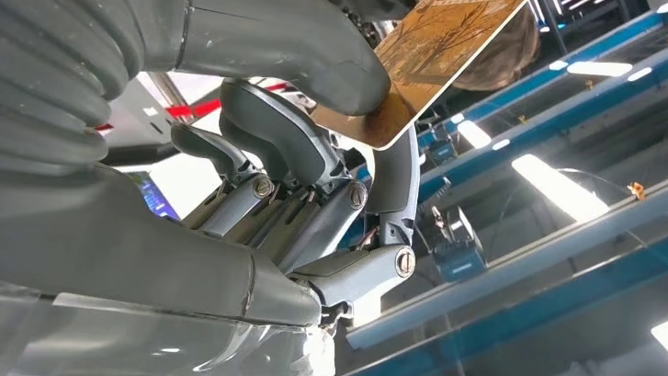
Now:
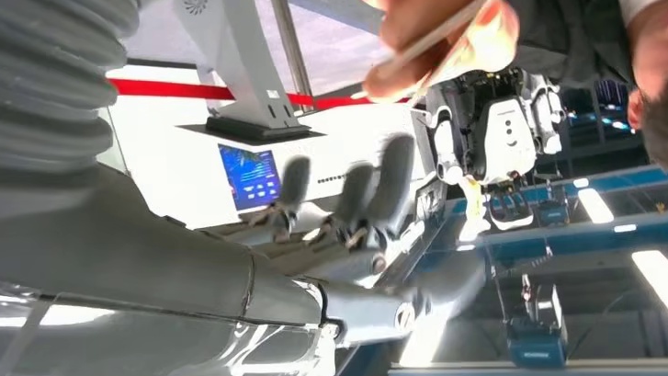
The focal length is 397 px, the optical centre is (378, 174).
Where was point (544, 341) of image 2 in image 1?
[465, 254]
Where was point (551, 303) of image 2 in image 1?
[461, 222]
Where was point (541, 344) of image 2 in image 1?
[463, 258]
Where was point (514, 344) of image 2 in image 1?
[442, 267]
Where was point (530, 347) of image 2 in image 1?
[456, 264]
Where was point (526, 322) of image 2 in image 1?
[447, 245]
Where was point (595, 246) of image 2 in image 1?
[484, 167]
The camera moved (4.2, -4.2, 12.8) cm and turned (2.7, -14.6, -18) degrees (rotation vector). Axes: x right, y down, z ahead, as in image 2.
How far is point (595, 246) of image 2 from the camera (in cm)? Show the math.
Match in image 1: (484, 167)
Lens distortion: small
Corrected for the turn = (484, 167) rotated by (-2.7, 14.6, 18) degrees = (595, 240)
Shift in y = 240 - 246 = -6 px, too small to triangulate
Estimated depth ~ 372.1 cm
